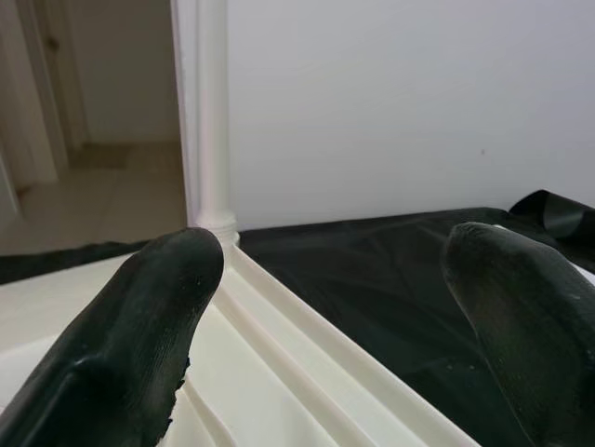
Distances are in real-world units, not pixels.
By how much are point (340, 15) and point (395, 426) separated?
1.526ft

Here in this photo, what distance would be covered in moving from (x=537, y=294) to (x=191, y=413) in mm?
248

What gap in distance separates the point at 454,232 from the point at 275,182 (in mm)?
455

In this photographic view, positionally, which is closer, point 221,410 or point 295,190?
point 221,410

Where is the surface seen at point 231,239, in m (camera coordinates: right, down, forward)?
(-0.078, 0.015, 0.409)

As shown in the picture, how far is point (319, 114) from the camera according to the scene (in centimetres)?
52.1

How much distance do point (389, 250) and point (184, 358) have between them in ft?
1.53

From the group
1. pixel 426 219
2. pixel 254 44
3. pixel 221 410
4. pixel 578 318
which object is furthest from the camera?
pixel 426 219

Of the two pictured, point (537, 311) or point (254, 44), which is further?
point (254, 44)

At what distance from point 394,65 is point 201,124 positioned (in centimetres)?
29.8

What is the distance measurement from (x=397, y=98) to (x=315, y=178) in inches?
6.50

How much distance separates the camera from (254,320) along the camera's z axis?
334mm

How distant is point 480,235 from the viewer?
3.43 inches

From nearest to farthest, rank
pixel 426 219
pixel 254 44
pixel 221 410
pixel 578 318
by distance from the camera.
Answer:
pixel 578 318 < pixel 221 410 < pixel 254 44 < pixel 426 219

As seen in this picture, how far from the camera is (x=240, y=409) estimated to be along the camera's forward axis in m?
0.26

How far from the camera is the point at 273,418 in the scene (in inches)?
10.06

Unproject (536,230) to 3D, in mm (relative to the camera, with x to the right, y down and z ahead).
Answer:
(408, 7, 648)

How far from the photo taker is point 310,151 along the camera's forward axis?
0.54 metres

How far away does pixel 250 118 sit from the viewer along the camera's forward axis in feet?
1.64

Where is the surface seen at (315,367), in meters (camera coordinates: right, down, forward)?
(0.010, 0.107, 0.284)

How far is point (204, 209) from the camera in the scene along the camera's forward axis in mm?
399

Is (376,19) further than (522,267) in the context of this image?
Yes

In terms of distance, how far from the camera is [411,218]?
0.62m
